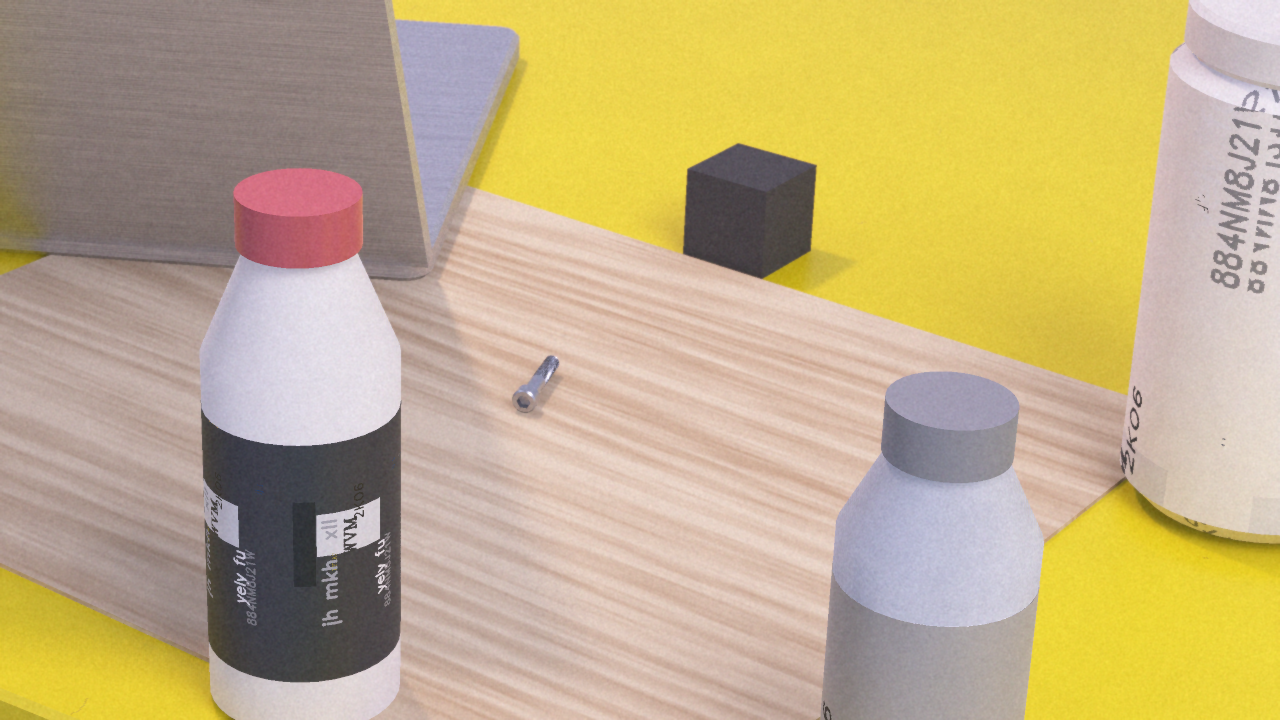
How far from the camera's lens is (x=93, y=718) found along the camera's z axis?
696mm

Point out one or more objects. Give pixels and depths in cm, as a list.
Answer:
- bottle (301, 462): 65.9 cm
- bolt (535, 386): 85.9 cm

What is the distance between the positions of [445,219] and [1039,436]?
231mm

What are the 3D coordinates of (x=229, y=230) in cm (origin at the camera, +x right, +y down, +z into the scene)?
(-13.6, -4.3, 92.8)

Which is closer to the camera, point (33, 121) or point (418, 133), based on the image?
point (33, 121)

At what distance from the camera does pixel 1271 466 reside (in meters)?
0.782

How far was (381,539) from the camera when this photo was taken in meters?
0.680

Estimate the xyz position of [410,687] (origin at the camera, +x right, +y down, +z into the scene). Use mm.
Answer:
(-58, 83, 712)

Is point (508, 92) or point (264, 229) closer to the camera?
point (264, 229)

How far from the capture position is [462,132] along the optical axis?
1036 mm

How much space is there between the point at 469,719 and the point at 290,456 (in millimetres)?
89

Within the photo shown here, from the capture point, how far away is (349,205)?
25.54 inches

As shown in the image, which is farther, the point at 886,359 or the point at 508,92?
the point at 508,92

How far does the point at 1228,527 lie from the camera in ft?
2.601

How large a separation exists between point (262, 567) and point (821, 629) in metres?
0.159

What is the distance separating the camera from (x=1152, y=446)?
80.2 centimetres

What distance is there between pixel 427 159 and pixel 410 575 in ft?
0.916

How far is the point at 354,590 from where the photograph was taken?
679 millimetres
